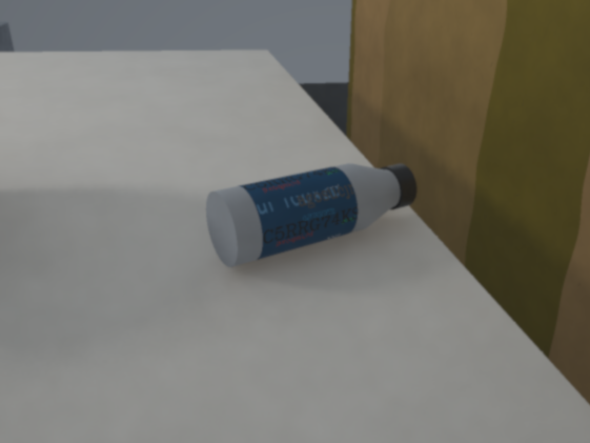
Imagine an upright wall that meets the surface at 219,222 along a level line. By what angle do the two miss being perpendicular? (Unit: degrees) 90°
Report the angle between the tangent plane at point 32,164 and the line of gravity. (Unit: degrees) 90°
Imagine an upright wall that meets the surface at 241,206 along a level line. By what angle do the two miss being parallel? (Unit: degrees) 54°
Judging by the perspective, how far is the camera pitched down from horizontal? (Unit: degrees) 26°
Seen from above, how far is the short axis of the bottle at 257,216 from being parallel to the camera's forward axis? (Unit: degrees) 30°
